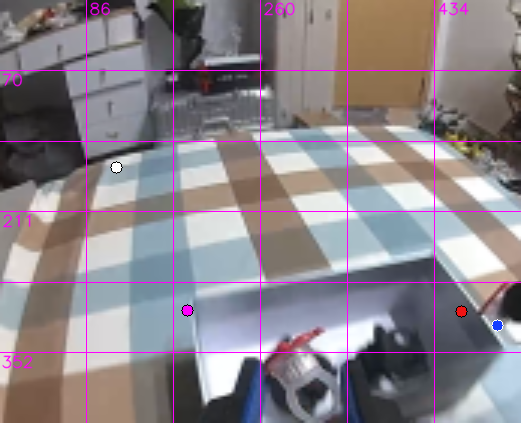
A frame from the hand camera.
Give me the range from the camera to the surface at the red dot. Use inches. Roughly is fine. 8
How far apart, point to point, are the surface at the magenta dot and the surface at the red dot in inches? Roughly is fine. 9
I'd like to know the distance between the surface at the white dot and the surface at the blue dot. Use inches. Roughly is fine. 22
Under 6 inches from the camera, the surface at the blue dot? no
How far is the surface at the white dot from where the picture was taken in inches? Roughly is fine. 21
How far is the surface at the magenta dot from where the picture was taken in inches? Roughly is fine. 11
